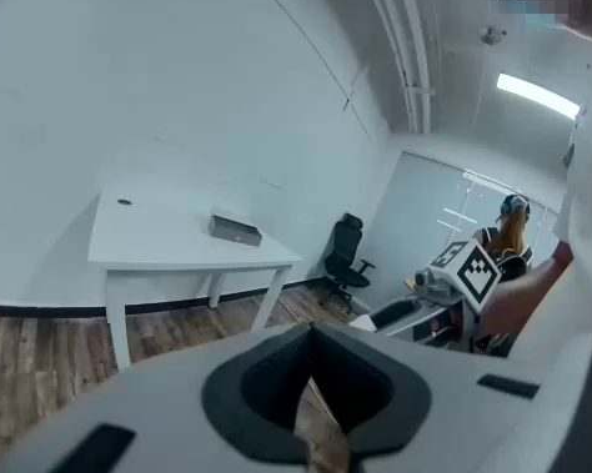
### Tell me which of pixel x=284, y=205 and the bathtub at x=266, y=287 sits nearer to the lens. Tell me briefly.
I can't tell, because I don't see any bathtub.

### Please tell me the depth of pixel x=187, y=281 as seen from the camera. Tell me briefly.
111 centimeters or so.

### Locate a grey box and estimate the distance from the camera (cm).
x=234, y=231, 77 centimeters

